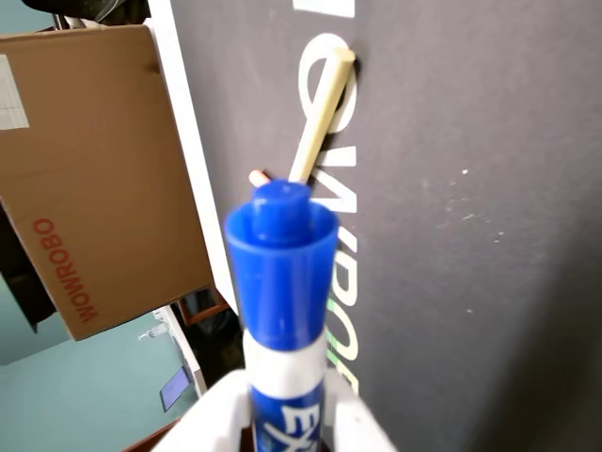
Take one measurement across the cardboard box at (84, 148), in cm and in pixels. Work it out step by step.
Real size: about 38.4 cm
Endpoints: (56, 31), (126, 321)
Apparent size = sqrt((126 - 56)^2 + (321 - 31)^2) = 298 px
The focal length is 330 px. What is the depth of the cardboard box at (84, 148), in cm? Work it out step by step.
Distance from the camera = focal length * real size / apparent size = 330 * 38.4 / 298 = 42.5 cm
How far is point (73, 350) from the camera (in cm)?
231.6
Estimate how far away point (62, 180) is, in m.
0.40
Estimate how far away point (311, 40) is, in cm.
13.6
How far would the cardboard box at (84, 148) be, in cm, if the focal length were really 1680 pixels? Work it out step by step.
Distance from the camera = focal length * real size / apparent size = 1680 * 38.4 / 298 = 216.5 cm
